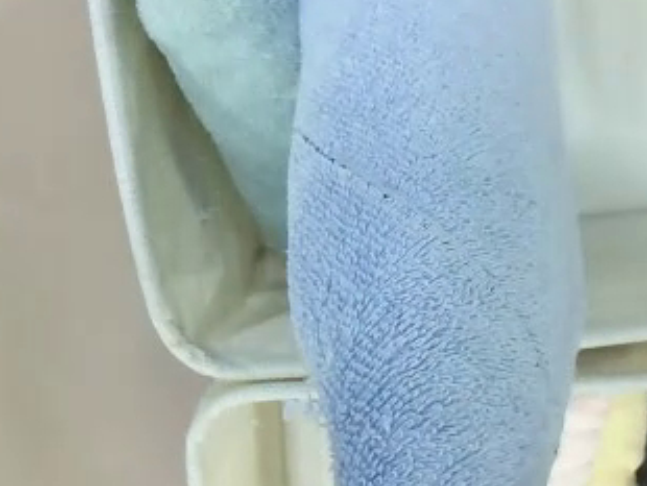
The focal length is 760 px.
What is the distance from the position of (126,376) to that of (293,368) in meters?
0.197

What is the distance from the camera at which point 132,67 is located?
0.252 m

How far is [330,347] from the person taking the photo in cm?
11.8

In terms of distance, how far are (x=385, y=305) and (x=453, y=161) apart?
0.092 feet

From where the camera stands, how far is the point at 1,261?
42.2 cm

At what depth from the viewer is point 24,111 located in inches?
15.64

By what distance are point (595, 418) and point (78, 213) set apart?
0.288 meters

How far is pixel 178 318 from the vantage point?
0.272m

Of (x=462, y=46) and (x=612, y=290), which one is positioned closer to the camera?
(x=462, y=46)

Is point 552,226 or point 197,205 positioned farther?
point 197,205

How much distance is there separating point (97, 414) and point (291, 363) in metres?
0.221

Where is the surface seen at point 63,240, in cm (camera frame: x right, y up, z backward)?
(-14.7, 0.2, -41.4)

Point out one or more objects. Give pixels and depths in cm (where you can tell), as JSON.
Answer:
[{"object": "periwinkle towel", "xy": [437, 274], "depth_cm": 11.6}, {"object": "pale yellow roll", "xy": [604, 459]}]

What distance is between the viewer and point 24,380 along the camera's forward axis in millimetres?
441

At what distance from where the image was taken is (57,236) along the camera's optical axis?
41.4 cm

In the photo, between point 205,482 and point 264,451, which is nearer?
point 205,482

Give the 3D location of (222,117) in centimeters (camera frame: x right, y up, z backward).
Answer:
(-3.9, 4.7, -28.5)

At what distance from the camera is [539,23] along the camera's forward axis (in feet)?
0.485
